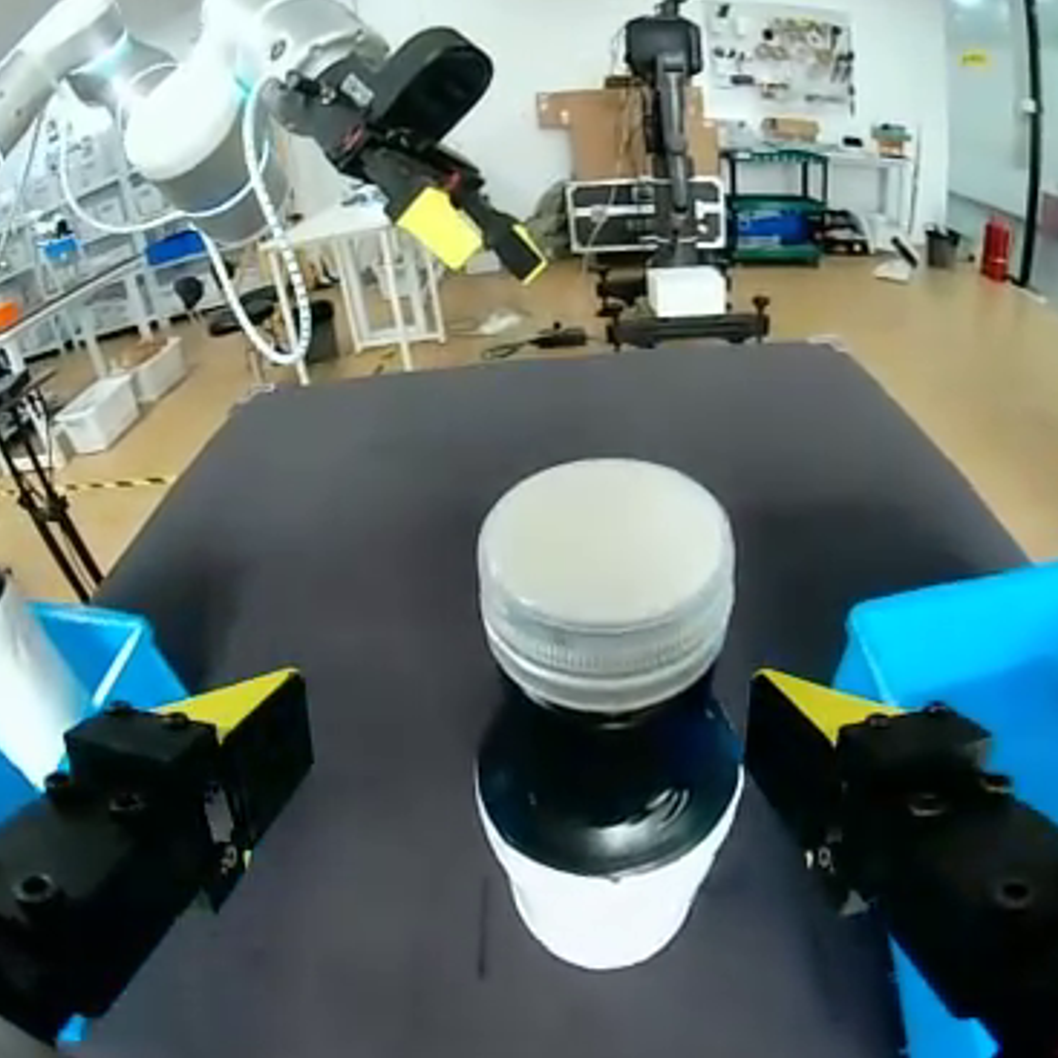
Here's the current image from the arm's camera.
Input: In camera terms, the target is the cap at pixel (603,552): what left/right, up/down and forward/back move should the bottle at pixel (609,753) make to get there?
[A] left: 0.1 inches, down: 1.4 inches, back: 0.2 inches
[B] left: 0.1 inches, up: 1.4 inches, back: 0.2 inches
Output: B
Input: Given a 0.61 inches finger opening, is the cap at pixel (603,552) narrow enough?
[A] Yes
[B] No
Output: B
